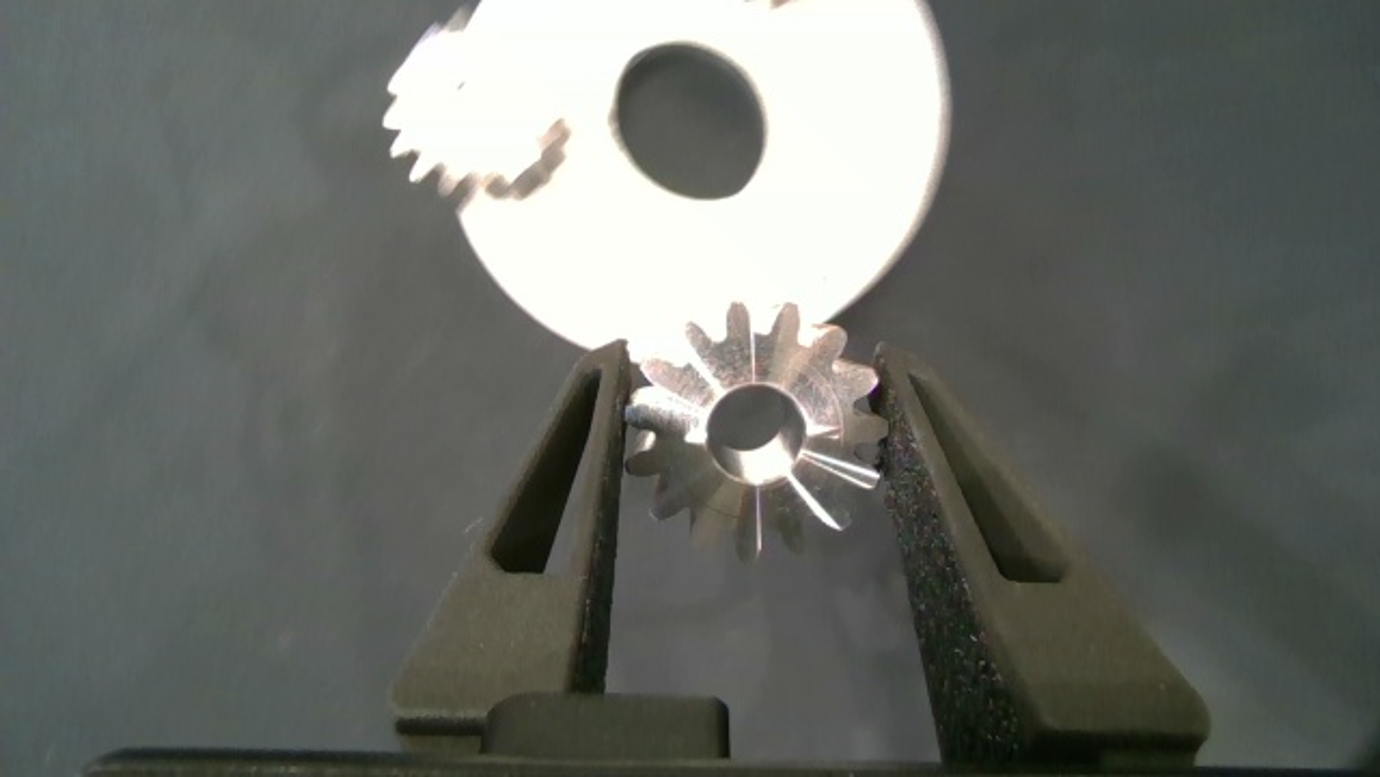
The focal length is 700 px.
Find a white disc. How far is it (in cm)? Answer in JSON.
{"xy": [615, 255], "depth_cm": 20.7}
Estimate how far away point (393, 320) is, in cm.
21.1
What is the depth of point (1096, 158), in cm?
21.5
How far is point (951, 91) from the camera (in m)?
0.213
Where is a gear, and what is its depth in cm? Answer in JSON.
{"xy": [755, 478], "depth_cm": 10.8}
